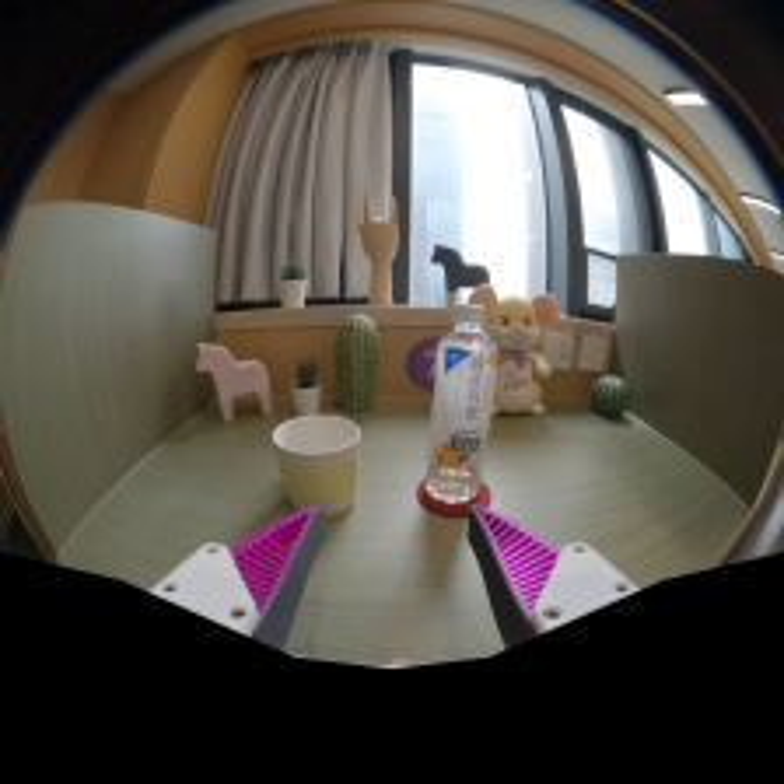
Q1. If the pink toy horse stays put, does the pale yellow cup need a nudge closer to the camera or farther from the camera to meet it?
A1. Farther.

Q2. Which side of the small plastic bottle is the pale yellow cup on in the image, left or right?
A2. Left.

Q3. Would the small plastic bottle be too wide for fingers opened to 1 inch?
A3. Yep.

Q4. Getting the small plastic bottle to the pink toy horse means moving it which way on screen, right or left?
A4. Left.

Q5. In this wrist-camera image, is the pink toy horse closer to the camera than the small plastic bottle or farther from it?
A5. Farther.

